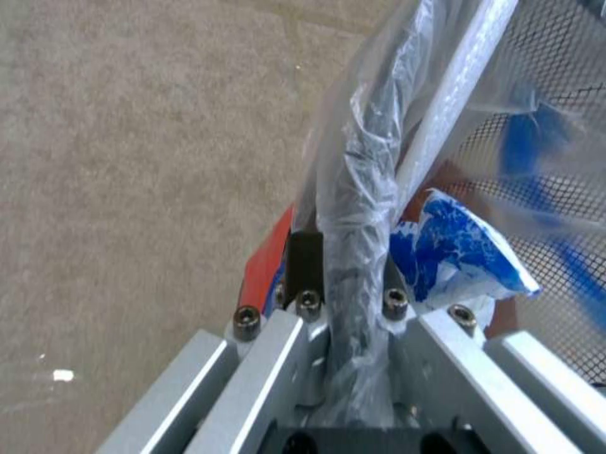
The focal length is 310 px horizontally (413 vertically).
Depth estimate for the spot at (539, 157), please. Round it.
I'd estimate 8 in.
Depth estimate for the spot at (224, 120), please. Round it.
I'd estimate 23 in.
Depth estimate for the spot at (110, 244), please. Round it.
I'd estimate 17 in.
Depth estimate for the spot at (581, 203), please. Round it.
I'd estimate 8 in.
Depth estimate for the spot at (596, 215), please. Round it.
I'd estimate 8 in.
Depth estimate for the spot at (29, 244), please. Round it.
I'd estimate 16 in.
